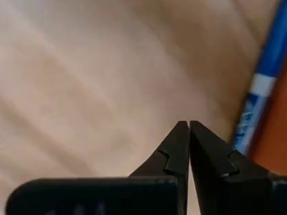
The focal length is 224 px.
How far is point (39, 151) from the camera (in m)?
0.12
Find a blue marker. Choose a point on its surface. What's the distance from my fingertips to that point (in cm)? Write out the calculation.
Where the fingertips would meet: pixel (190, 129), depth ≈ 10.9 cm
Blue marker: pixel (268, 64), depth ≈ 13.2 cm
Forward = object depth - fingertip depth = 13.2 - 10.9 = 2.3 cm
Right of the fingertips ≈ 4.8 cm
Down from the fingertips ≈ -3.5 cm
Distance = √(forward² + right² + down²) = √(2.3² + 4.8² + (-3.5)²) = 6.4 cm
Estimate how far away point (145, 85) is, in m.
0.12
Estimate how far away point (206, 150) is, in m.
0.07
